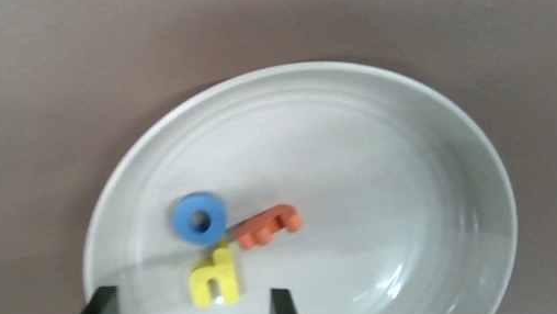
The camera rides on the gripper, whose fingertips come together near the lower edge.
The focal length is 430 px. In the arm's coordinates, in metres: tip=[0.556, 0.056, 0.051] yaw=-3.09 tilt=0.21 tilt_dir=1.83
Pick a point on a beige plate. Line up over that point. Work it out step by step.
Beige plate: at (397, 176)
Where the gripper would land: (196, 247)
Error right in the image: about 0.096 m
Error up in the image: about 0.034 m
Image right, in the arm's axes = (cos(yaw), sin(yaw)) = (cos(-3.09), sin(-3.09)) = (-0.999, -0.052)
Image up, in the arm's axes = (-sin(yaw), cos(yaw)) = (0.052, -0.999)
Move = error right * image right + error up * image up = 0.096 * (-0.999, -0.052) + 0.034 * (0.052, -0.999) = (-0.094, -0.039) m
Goal = tip + move = (0.556, 0.056) + (-0.094, -0.039) = (0.462, 0.017) m
Distance to move = sqrt((-0.094)^2 + (-0.039)^2) = 0.102 m
Lined up before moving (within 0.02 m)? 0.102 >= 0.02, so no
